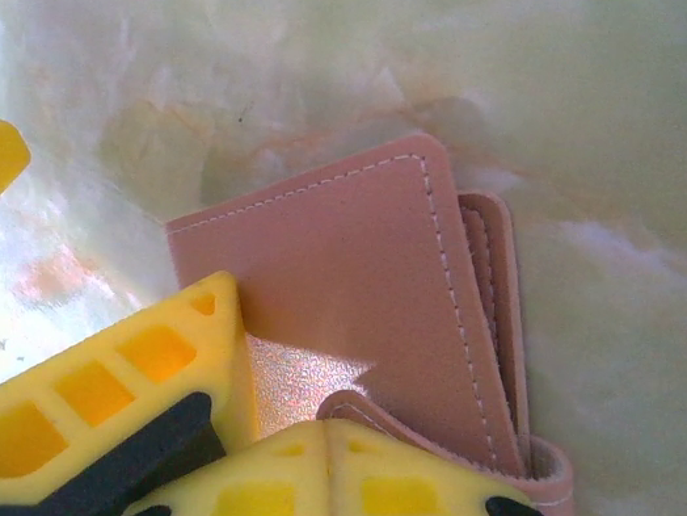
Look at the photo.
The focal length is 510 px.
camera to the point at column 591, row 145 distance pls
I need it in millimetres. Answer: ~73 millimetres
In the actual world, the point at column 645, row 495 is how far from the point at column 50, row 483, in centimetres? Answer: ~8.4 centimetres
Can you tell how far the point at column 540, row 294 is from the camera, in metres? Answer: ~0.082 metres
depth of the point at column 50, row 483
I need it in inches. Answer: ~2.4 inches
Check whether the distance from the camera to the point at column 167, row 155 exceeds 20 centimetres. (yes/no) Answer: no
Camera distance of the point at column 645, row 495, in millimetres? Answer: ~80 millimetres
